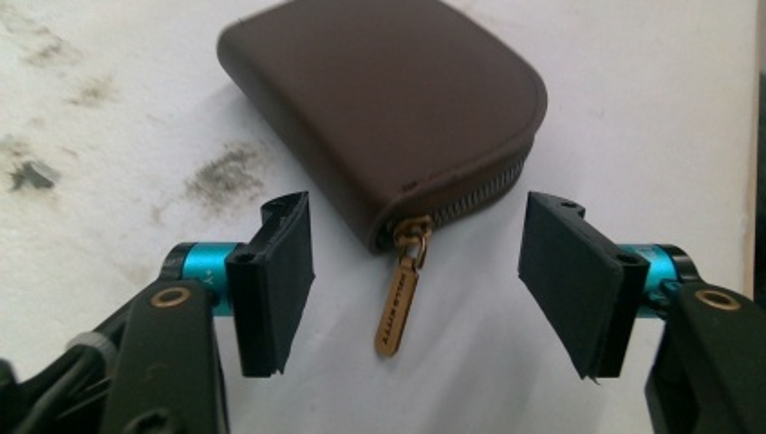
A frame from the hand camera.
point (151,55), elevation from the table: 0 centimeters.
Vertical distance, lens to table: 11 centimeters.
